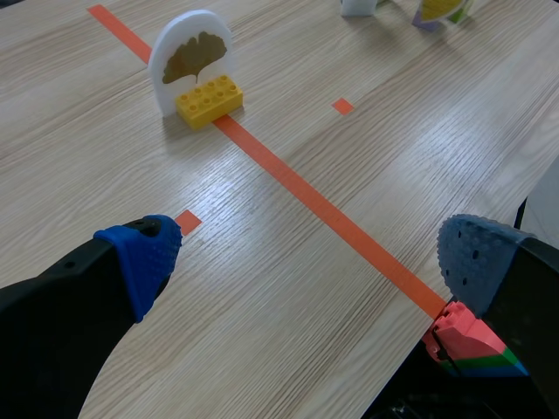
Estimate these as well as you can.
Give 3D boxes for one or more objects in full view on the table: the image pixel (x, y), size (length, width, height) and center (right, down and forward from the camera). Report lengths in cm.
- yellow toy brick: [199, 107], [6.4, 3.3, 2.3], [-7.1, -10.7, 35.4] cm

